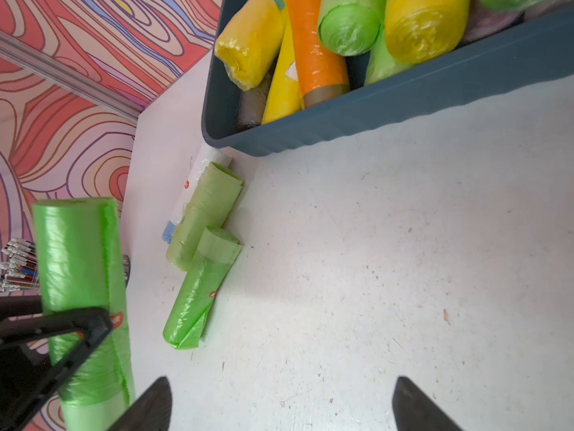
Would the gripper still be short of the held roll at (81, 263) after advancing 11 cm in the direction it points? no
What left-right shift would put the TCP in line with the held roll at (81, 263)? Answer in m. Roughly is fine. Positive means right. -0.12
